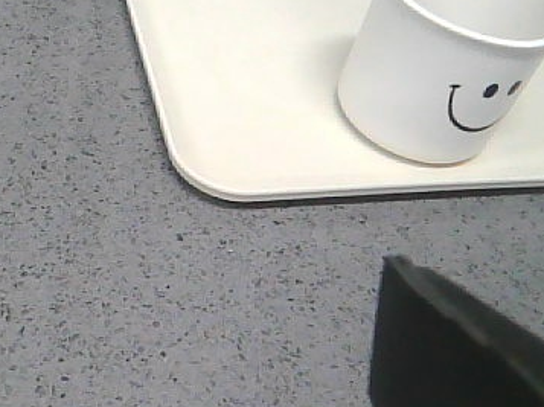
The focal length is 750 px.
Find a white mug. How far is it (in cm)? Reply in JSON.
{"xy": [485, 9], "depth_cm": 39.4}
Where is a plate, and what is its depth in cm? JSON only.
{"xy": [244, 32], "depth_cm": 46.4}
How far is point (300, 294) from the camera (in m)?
0.331
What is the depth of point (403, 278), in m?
0.104
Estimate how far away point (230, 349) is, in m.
0.306
